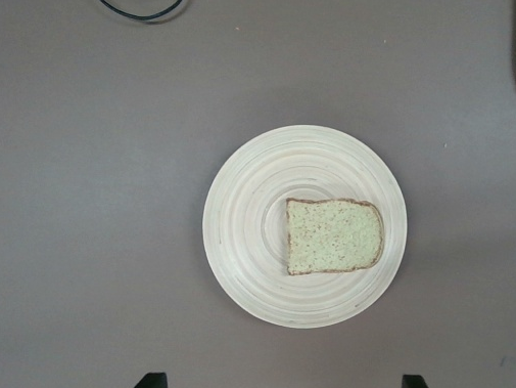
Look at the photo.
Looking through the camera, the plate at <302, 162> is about 59.3 cm away.
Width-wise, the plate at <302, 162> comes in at 30.4 cm.
